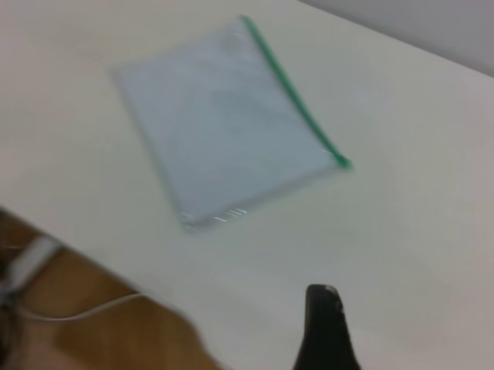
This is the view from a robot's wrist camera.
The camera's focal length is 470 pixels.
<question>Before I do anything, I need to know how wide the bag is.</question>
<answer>About 0.24 meters across.</answer>
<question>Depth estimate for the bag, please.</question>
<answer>0.67 meters, roughly.</answer>
